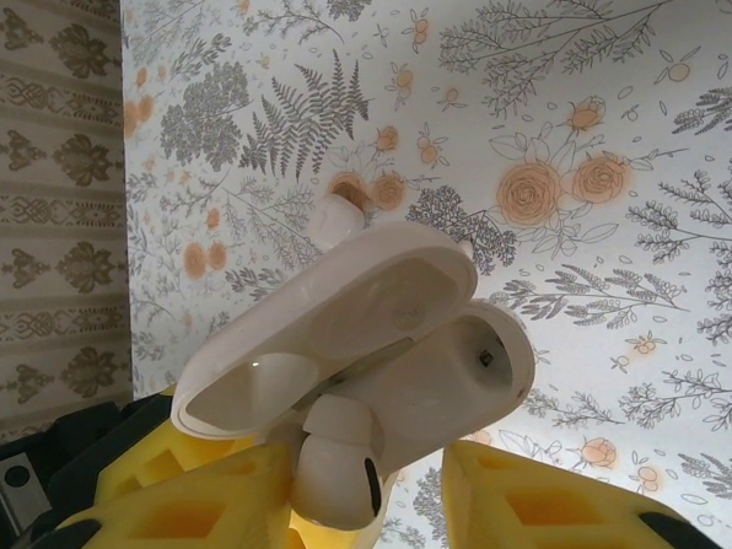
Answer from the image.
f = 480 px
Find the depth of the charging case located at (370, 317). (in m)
0.079 m
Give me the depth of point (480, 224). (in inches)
12.7 in
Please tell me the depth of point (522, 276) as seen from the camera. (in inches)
12.1 in
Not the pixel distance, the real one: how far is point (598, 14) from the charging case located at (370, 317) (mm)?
284 mm
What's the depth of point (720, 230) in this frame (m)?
0.245 m
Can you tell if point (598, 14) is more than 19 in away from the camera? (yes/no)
no
